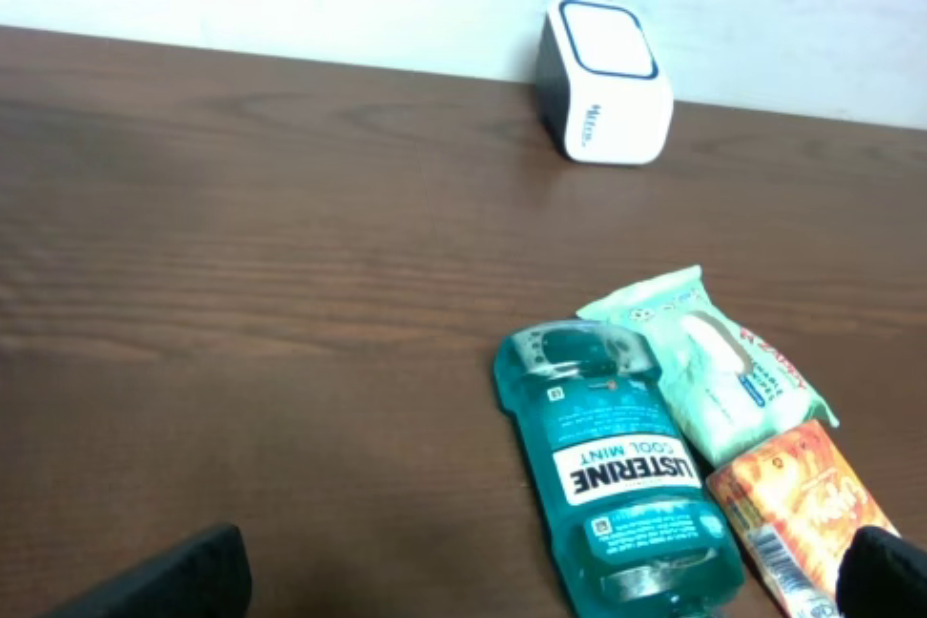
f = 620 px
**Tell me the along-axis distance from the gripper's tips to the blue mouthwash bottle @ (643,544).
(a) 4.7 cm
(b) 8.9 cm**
b

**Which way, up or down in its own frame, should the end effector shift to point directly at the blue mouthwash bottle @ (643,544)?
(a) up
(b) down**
b

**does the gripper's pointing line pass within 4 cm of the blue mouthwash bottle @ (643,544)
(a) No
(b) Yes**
a

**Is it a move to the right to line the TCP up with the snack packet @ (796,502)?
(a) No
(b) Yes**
b

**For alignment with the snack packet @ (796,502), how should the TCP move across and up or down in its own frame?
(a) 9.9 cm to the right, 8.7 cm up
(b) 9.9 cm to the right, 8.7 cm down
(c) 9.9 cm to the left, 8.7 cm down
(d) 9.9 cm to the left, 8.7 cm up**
b

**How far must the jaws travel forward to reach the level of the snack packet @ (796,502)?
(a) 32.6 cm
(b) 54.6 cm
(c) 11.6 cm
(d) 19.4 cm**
c

